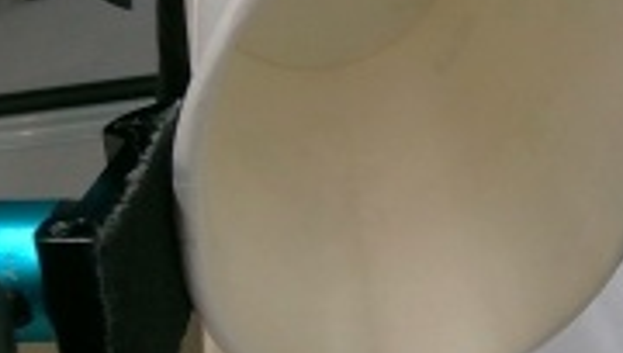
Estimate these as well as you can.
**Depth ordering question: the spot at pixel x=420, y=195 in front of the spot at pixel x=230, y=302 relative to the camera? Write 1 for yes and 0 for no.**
0

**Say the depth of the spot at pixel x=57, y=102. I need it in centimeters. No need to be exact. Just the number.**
151

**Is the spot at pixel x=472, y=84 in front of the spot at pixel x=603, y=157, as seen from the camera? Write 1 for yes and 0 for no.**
0

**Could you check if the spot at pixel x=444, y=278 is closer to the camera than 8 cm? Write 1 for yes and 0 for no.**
0

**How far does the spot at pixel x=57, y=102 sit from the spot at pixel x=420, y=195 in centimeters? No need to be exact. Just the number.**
149

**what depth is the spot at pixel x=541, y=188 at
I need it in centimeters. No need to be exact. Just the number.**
11

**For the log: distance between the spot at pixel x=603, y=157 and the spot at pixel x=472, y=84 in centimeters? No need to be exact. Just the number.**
3

